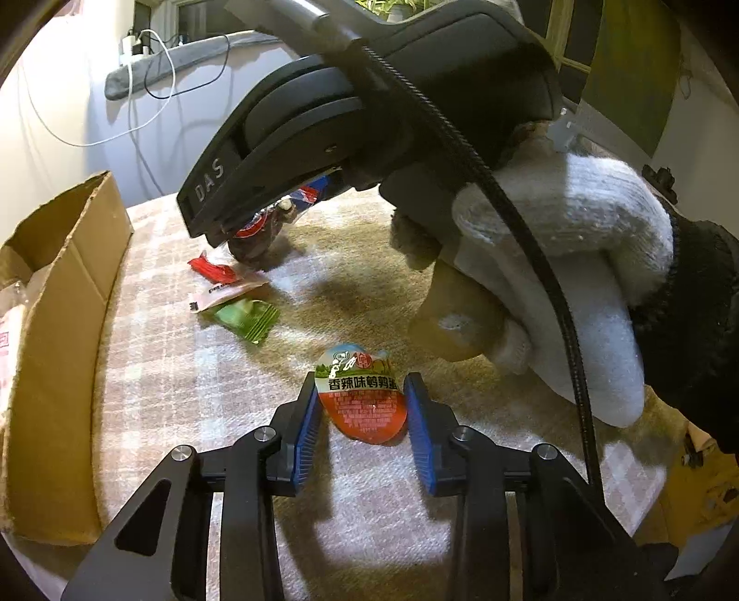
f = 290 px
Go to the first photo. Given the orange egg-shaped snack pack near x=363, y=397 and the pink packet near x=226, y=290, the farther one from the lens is the pink packet.
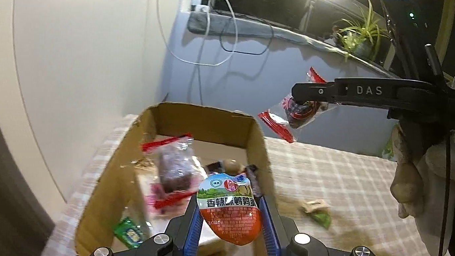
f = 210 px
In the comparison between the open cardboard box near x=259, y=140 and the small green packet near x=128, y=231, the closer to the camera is the small green packet.
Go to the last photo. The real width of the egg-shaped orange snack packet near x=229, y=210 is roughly 3.2 centimeters.
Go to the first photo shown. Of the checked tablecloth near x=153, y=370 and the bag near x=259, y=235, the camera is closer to the checked tablecloth.
